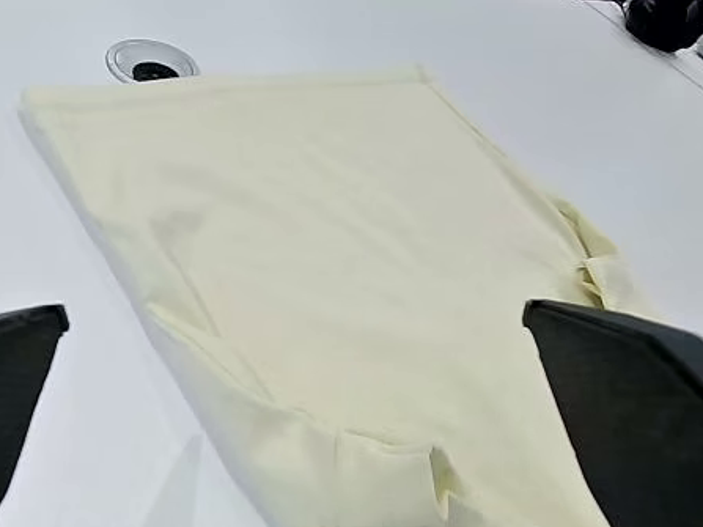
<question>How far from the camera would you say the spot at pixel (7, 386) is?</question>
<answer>7.7 centimetres</answer>
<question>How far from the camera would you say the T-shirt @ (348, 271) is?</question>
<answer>26.8 centimetres</answer>
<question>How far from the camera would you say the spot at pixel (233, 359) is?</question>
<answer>20.8 centimetres</answer>
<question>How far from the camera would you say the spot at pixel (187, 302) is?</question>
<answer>22.0 centimetres</answer>
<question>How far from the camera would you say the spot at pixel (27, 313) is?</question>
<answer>8.7 centimetres</answer>
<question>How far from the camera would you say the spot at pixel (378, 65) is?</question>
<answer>44.2 centimetres</answer>
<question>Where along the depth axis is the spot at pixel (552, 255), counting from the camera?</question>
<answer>34.1 centimetres</answer>
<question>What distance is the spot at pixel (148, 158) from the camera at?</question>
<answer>27.5 centimetres</answer>
